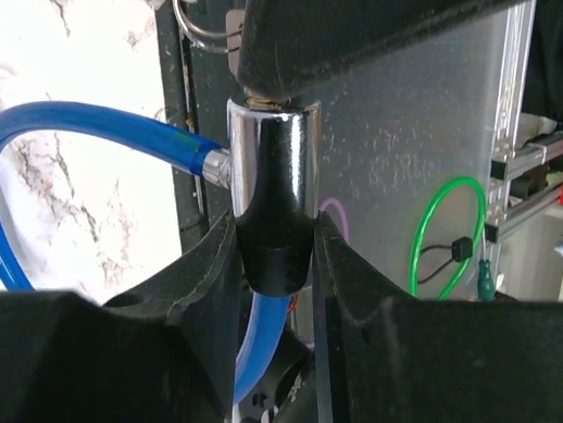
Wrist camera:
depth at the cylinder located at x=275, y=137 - 0.10 m
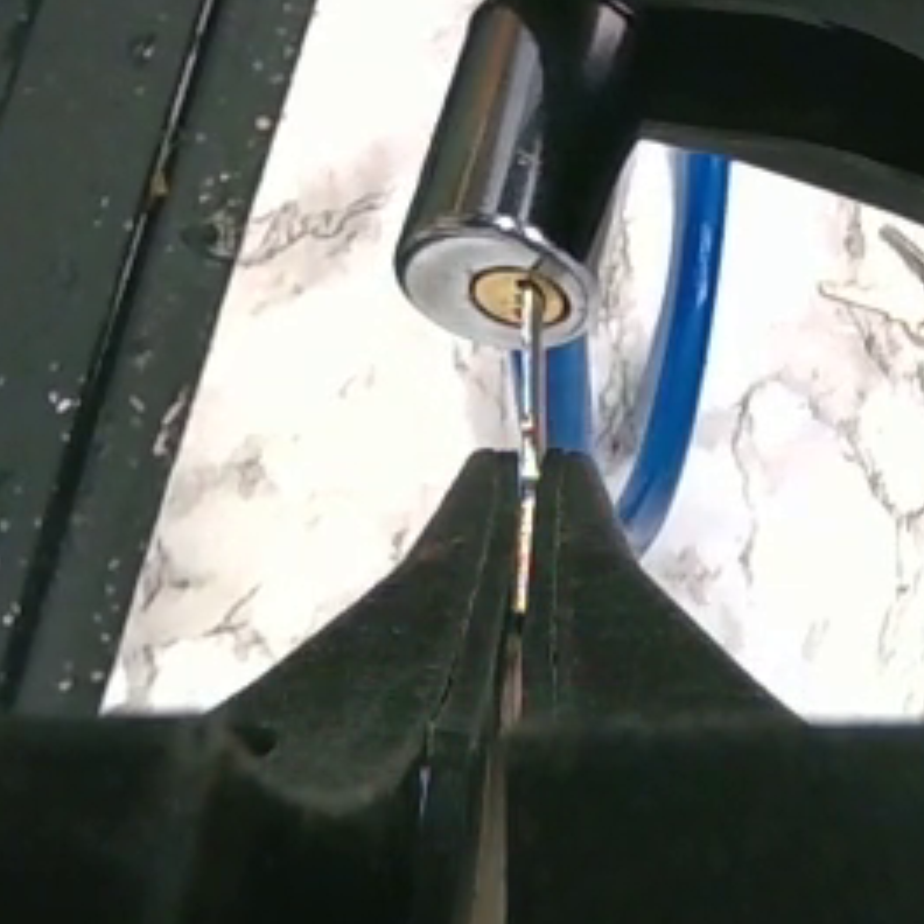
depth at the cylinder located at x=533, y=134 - 0.16 m
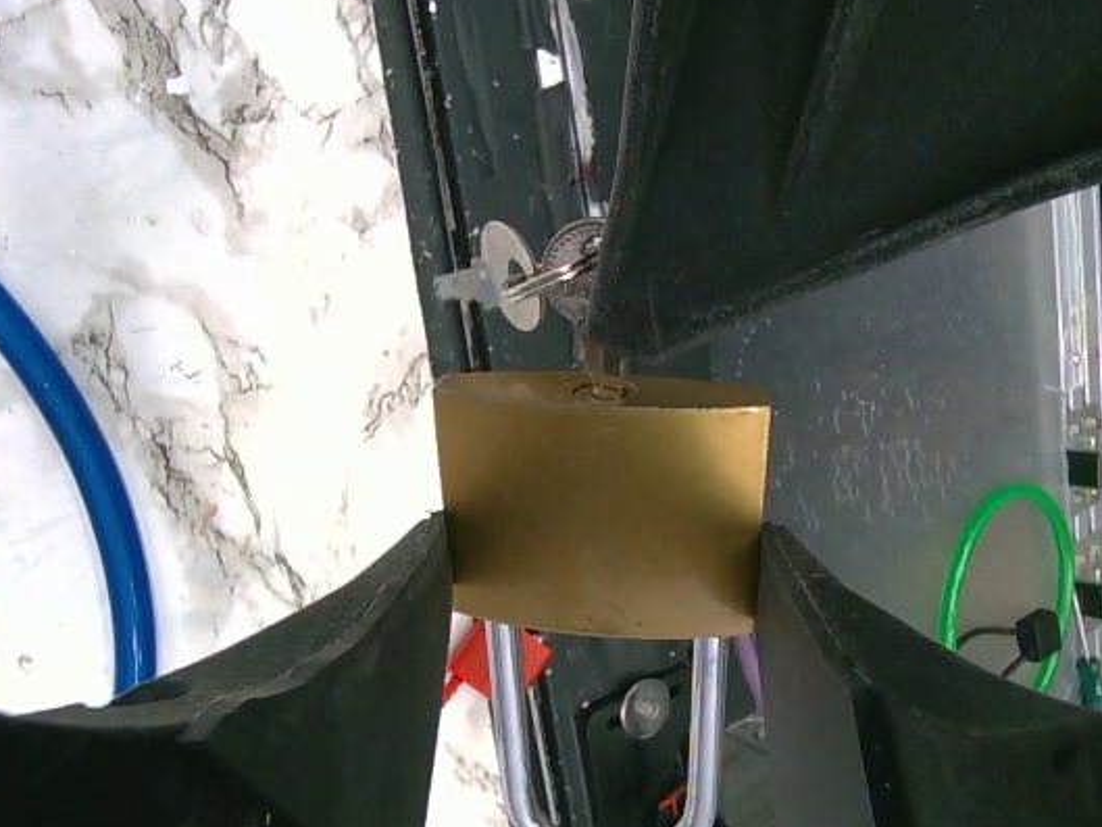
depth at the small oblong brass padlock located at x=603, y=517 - 0.14 m
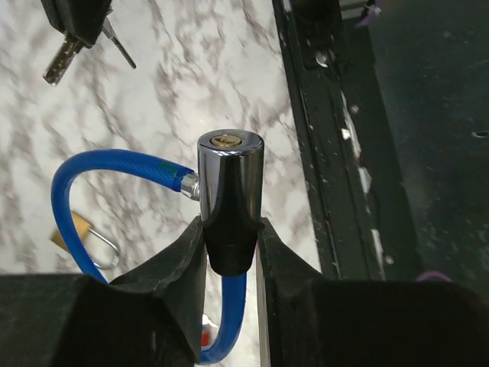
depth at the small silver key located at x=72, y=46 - 0.13 m
